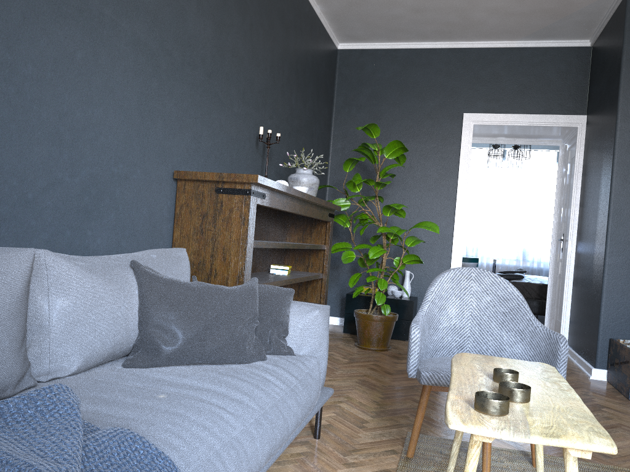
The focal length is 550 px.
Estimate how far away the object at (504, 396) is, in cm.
128.5
